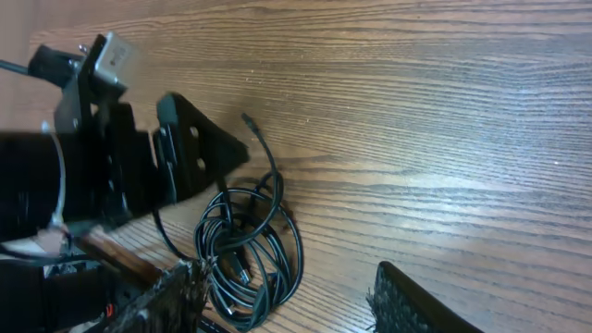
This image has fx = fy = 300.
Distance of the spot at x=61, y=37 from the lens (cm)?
Around 62.0 centimetres.

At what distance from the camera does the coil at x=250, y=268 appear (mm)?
The depth is 316 millimetres.

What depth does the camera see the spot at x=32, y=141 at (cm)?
16.0 centimetres.

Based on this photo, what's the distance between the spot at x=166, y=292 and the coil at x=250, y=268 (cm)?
Somewhere around 25.9 centimetres.

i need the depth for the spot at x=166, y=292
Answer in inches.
It's roughly 2.7 inches from the lens.

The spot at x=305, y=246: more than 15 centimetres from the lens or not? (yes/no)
Yes.

